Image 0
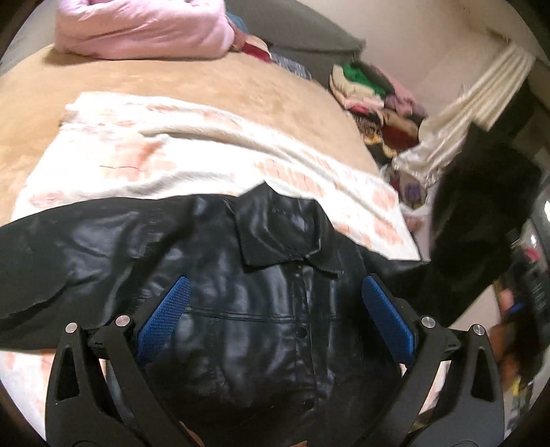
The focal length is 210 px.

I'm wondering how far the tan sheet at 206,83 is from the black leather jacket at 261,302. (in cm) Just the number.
67.2
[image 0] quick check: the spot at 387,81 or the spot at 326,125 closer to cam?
spot at 326,125
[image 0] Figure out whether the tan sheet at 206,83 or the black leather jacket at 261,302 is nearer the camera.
black leather jacket
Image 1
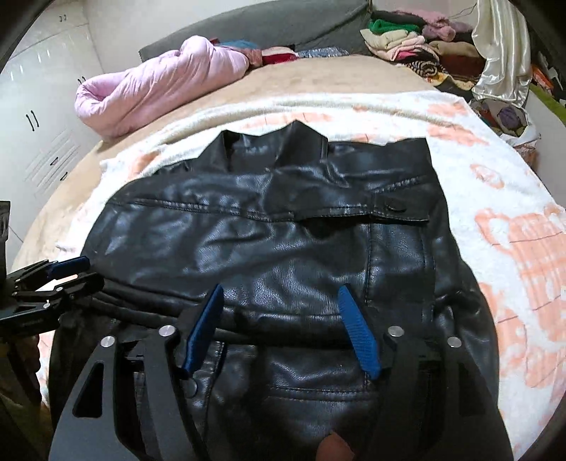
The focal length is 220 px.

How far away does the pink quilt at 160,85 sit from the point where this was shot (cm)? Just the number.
65.9
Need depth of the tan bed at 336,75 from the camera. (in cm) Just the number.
66.7
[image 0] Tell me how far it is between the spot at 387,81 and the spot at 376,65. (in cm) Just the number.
53.3
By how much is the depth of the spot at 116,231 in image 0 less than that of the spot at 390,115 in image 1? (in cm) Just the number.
15.8
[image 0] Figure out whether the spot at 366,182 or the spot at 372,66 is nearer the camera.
spot at 366,182
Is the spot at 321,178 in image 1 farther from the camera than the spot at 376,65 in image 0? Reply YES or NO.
NO
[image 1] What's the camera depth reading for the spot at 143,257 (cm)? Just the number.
16.9
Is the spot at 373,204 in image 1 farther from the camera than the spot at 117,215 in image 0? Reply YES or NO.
NO
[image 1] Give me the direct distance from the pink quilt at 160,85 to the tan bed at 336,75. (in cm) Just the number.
73.4
